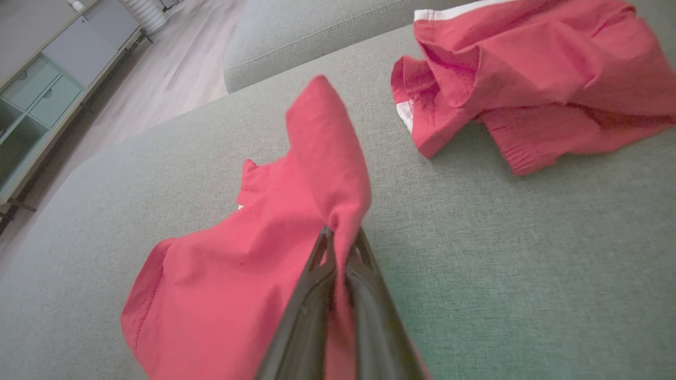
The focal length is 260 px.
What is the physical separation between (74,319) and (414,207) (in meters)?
0.392

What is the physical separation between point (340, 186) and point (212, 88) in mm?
1593

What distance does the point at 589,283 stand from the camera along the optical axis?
0.143 metres

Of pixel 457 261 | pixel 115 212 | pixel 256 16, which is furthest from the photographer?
pixel 256 16

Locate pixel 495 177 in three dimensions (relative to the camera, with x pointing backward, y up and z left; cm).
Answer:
(-18.6, 2.4, -11.3)

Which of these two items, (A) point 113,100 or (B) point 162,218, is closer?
(B) point 162,218

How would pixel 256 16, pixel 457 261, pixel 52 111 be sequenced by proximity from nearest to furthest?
pixel 457 261
pixel 256 16
pixel 52 111

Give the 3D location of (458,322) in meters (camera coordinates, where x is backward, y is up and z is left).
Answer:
(-0.158, -0.068, -0.073)

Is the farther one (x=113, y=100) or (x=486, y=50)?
(x=113, y=100)

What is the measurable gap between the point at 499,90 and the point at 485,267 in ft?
0.350

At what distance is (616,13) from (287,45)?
0.520 m

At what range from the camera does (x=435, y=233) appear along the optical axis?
0.601ft

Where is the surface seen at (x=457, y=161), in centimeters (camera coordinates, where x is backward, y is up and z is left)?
(-20.1, 3.8, -9.2)

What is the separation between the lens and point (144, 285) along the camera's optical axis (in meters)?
0.207

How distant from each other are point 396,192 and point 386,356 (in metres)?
0.162

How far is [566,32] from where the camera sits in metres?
0.163

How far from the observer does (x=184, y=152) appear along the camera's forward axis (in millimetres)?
356

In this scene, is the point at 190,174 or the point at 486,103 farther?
the point at 190,174

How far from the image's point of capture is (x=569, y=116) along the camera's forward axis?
0.162 metres

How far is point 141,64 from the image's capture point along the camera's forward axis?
2199 millimetres

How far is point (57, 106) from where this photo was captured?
5.453 feet

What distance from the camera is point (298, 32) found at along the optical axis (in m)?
0.527

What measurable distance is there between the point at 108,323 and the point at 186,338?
17.6 cm
